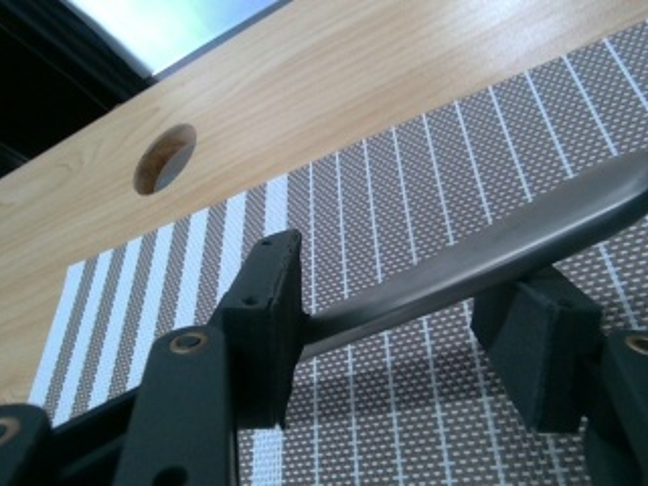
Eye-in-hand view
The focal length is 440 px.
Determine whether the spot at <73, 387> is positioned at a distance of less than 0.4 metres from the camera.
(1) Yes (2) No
1
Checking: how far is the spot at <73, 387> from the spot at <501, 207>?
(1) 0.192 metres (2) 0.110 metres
1
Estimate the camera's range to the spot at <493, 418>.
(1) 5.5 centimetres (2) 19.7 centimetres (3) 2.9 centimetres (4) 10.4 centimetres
4
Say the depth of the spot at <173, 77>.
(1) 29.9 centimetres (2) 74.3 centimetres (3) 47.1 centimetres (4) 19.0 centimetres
1
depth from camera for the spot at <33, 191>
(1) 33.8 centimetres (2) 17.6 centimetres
1
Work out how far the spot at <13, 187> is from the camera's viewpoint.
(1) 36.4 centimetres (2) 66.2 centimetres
1
